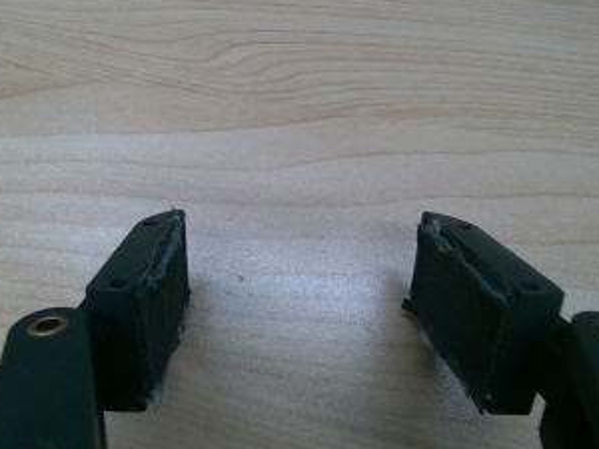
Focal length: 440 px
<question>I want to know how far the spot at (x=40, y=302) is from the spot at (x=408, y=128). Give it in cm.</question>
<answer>11.5cm.</answer>
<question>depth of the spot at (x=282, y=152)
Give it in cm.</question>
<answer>13.1cm.</answer>
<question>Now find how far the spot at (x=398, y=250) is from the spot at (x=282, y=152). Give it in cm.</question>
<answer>4.4cm.</answer>
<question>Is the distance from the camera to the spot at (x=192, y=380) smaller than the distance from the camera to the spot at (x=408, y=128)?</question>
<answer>Yes.</answer>
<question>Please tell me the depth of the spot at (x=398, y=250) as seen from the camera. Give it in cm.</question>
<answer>11.8cm.</answer>
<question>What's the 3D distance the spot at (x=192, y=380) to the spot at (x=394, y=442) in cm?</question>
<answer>4.6cm.</answer>
